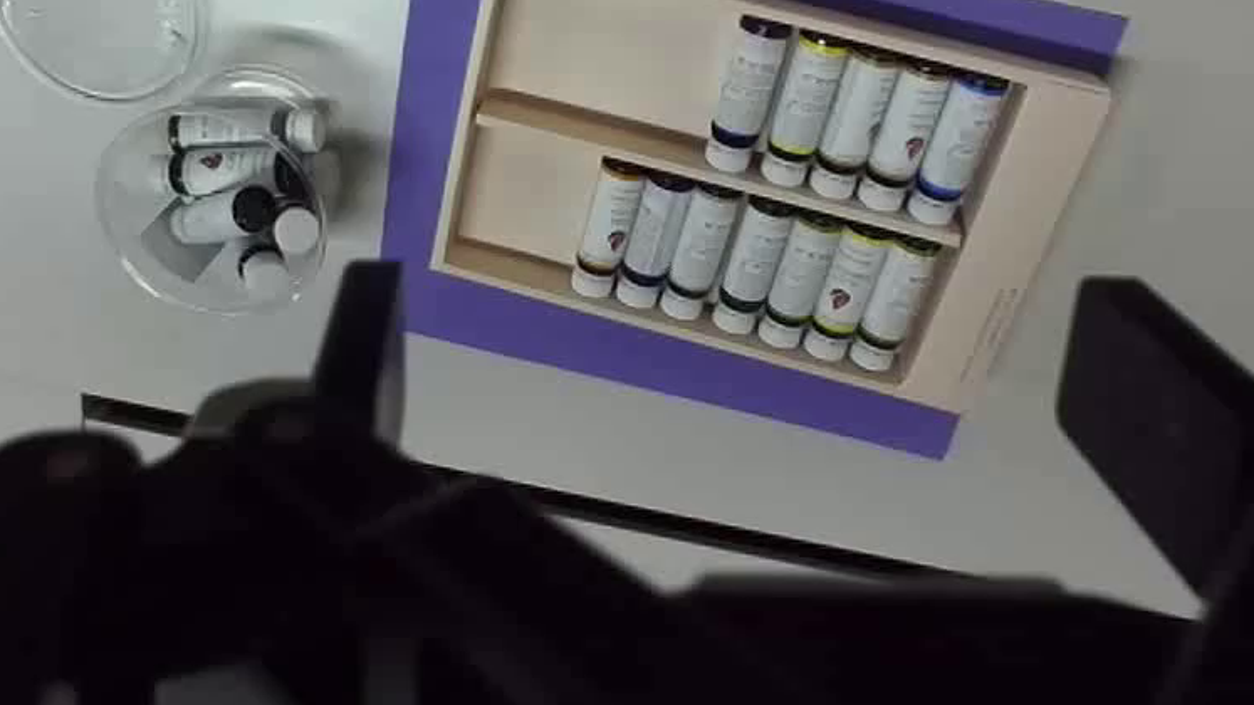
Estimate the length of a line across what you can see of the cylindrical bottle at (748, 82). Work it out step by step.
True size ≈ 7.5 cm
Endpoints: (724, 169), (766, 21)
Size in the image = √((766 − 724)² + (169 − 21)²) = 154 px
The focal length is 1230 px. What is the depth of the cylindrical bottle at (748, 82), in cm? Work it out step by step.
Distance from the camera = focal length × true size ÷ size in the image = 1230 × 7.5 ÷ 154 = 59.9 cm
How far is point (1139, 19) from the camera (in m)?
0.56
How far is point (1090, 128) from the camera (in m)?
0.56
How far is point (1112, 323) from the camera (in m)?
0.15
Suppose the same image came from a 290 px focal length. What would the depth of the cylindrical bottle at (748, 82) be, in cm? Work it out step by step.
Distance from the camera = focal length × true size ÷ size in the image = 290 × 7.5 ÷ 154 = 14.1 cm
